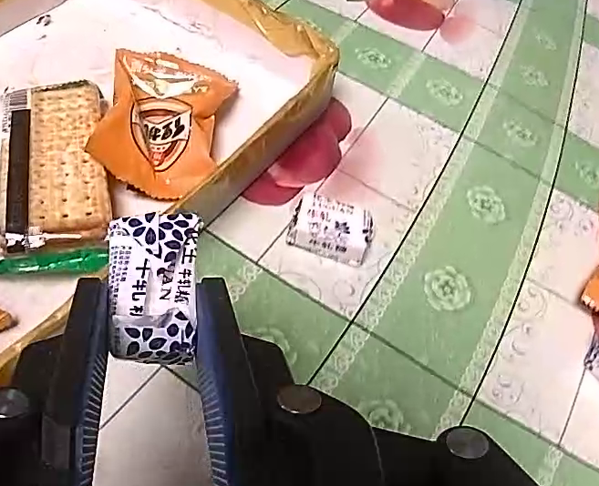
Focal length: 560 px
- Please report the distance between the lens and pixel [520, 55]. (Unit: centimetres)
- around 36 centimetres
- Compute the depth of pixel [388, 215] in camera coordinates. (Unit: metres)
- around 0.26 metres
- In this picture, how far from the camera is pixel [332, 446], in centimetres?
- around 7 centimetres
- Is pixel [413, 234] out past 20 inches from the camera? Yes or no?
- no
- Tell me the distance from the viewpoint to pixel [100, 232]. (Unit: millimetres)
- around 204 millimetres
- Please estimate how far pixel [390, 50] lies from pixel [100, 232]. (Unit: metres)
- around 0.22 metres
